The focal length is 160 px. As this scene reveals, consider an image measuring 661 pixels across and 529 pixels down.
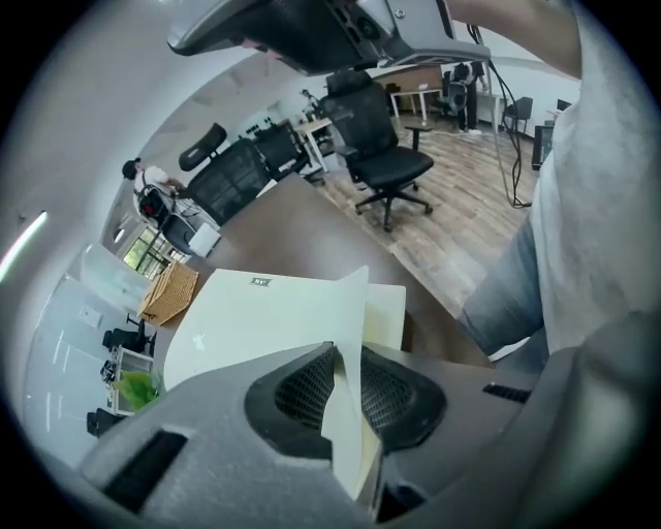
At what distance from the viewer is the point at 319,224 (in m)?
0.311

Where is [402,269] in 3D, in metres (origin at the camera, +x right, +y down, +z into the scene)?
(0.090, 0.005, 0.200)

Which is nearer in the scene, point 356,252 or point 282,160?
point 356,252

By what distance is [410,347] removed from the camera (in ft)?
0.479

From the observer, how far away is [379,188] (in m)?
0.928

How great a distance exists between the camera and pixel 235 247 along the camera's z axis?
1.300 feet

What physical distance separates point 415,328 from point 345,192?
6.014ft

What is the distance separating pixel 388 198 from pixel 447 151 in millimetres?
1530

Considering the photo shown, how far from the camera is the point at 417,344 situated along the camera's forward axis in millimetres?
145

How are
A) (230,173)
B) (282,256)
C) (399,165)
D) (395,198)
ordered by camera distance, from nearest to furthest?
(282,256) < (230,173) < (399,165) < (395,198)

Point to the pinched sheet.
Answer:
(351,341)

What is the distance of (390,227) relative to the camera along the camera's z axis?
3.722ft

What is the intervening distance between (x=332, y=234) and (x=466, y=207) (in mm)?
1375

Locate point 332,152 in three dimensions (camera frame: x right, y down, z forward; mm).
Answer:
(-53, -1691, 2035)

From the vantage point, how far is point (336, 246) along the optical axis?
263mm

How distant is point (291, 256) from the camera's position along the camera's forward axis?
11.36 inches

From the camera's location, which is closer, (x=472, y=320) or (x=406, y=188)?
(x=472, y=320)

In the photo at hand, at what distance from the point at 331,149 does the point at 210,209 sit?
337.0cm
